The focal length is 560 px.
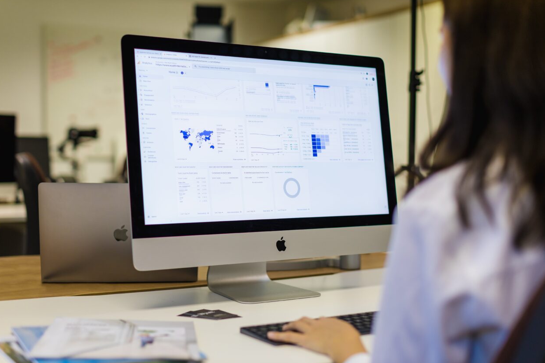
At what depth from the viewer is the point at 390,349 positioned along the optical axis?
19.0 inches

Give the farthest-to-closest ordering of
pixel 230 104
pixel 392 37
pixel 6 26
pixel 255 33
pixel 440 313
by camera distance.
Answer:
pixel 255 33 > pixel 6 26 > pixel 392 37 > pixel 230 104 > pixel 440 313

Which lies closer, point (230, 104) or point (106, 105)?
point (230, 104)

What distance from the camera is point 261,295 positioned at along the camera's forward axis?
1.02 metres

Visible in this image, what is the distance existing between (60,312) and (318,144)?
0.54 m

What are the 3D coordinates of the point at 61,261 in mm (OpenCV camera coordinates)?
(-424, 160, 1132)

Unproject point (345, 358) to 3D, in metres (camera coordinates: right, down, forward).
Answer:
(0.08, 0.21, 0.66)

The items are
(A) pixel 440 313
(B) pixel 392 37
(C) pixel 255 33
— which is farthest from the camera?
(C) pixel 255 33

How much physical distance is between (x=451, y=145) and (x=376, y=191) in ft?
2.02

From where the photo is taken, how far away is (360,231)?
1.10 metres

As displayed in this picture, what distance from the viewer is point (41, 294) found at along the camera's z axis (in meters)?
1.05

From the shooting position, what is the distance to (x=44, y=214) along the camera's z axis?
3.71 ft

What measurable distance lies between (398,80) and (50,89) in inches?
115

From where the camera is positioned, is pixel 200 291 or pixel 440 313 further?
pixel 200 291

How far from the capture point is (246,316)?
2.93 ft

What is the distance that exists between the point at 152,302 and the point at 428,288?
66cm

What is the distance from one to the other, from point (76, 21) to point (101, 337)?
187 inches

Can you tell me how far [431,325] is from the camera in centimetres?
46

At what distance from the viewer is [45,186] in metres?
1.13

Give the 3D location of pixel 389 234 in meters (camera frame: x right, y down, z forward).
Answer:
(0.23, 0.11, 1.13)

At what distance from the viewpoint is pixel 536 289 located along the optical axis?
43 cm

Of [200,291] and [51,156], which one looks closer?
[200,291]

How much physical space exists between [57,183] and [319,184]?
1.71 ft
